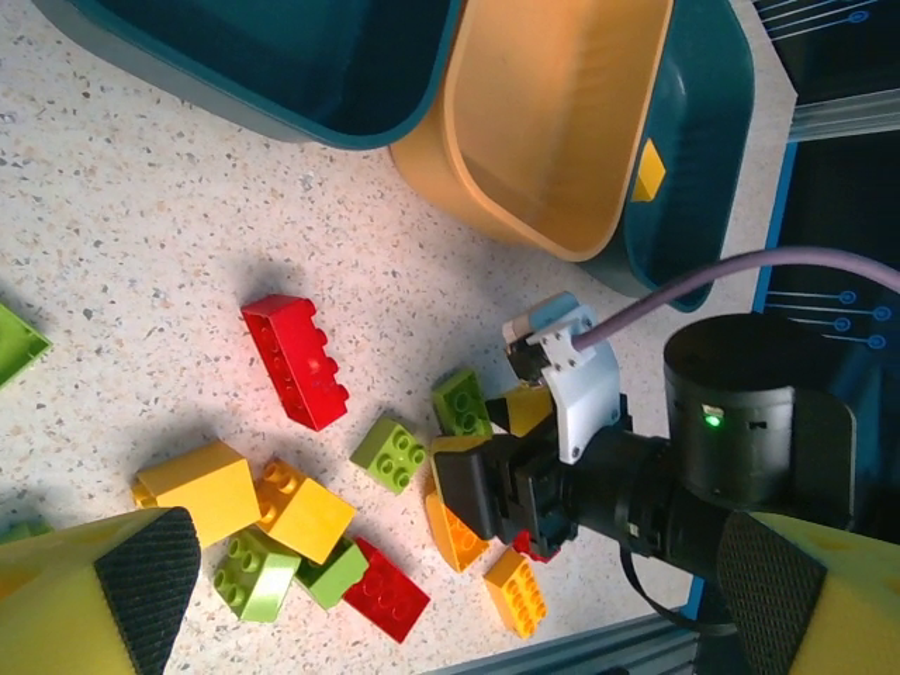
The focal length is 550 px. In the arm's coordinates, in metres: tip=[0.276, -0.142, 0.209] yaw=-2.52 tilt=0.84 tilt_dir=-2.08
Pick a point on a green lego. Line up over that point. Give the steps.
Green lego: at (258, 570)
Where the gripper would land: (133, 369)
Gap right in the picture ≈ 0.037 m
Gap up in the picture ≈ -0.096 m
Picture right, in the arm's axes = (cos(yaw), sin(yaw)) = (cos(-2.52), sin(-2.52)) = (-0.813, -0.582)
Picture up, in the arm's axes = (-sin(yaw), cos(yaw)) = (0.582, -0.813)
Move = gap right · picture right + gap up · picture up = 0.037 · (-0.813, -0.582) + (-0.096) · (0.582, -0.813) = (-0.086, 0.057) m
Target = tip + move = (0.276, -0.142) + (-0.086, 0.057) = (0.190, -0.085) m
Distance to move = √((-0.086)² + 0.057²) = 0.103 m
Lined up before moving (within 0.02 m)? 0.103 ≥ 0.02, so no
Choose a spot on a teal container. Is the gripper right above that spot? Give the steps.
Teal container: at (342, 73)
Where the gripper would land: (133, 369)
Gap right in the picture ≈ 0.103 m
Gap up in the picture ≈ 0.139 m
Picture right, in the arm's axes = (cos(yaw), sin(yaw)) = (cos(-2.52), sin(-2.52)) = (-0.813, -0.582)
Picture up, in the arm's axes = (-sin(yaw), cos(yaw)) = (0.582, -0.813)
Move = gap right · picture right + gap up · picture up = 0.103 · (-0.813, -0.582) + 0.139 · (0.582, -0.813) = (-0.003, -0.173) m
Target = tip + move = (0.276, -0.142) + (-0.003, -0.173) = (0.273, -0.315) m
Distance to move = √((-0.003)² + (-0.173)²) = 0.173 m
Lined up (within 0.02 m)? 0.173 ≥ 0.02, so no
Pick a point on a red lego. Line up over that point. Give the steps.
Red lego: at (288, 341)
Where the gripper would land: (133, 369)
Gap right in the picture ≈ 0.057 m
Gap up in the picture ≈ 0.009 m
Picture right, in the arm's axes = (cos(yaw), sin(yaw)) = (cos(-2.52), sin(-2.52)) = (-0.813, -0.582)
Picture up, in the arm's axes = (-sin(yaw), cos(yaw)) = (0.582, -0.813)
Move = gap right · picture right + gap up · picture up = 0.057 · (-0.813, -0.582) + 0.009 · (0.582, -0.813) = (-0.041, -0.040) m
Target = tip + move = (0.276, -0.142) + (-0.041, -0.040) = (0.235, -0.182) m
Distance to move = √((-0.041)² + (-0.040)²) = 0.057 m
Lined up before moving (within 0.02 m)? 0.057 ≥ 0.02, so no
